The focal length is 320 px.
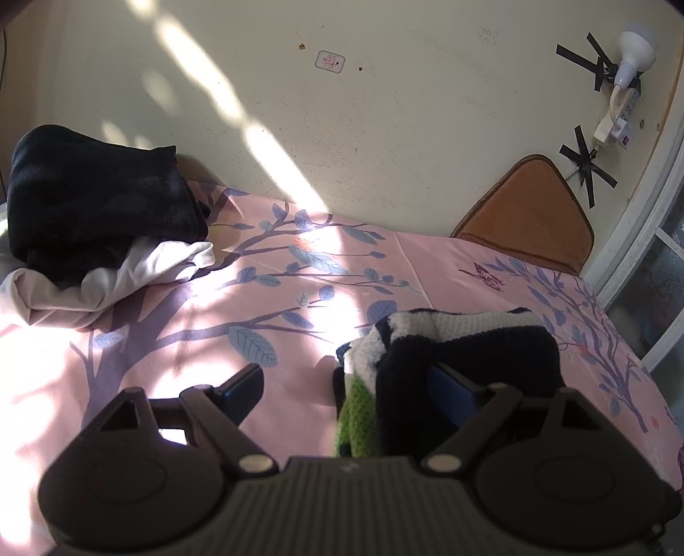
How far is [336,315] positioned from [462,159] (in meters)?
0.327

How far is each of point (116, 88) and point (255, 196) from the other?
0.263m

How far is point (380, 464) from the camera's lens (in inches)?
2.42

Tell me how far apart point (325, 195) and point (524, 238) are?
0.381 m

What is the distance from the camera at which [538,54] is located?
322 millimetres

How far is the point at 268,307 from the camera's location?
0.269 meters

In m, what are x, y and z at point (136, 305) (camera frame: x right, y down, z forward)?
(-0.172, 0.009, 0.217)

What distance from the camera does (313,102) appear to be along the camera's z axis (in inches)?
13.82

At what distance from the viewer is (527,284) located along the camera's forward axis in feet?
1.580

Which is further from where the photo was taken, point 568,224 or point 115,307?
point 568,224

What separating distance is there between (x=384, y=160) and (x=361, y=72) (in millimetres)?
131

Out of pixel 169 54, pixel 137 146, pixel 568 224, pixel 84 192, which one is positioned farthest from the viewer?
pixel 568 224

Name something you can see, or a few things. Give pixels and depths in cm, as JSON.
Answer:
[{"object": "cream wall", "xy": [384, 128], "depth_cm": 39.1}, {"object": "pink floral bedsheet", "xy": [256, 325], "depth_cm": 24.8}]

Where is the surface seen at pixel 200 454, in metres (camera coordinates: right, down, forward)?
(-0.034, 0.037, 0.061)

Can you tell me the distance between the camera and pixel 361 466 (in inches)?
2.39

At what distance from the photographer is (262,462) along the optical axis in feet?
0.205

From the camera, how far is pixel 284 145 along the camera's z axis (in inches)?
15.06

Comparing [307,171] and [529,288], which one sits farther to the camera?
[529,288]
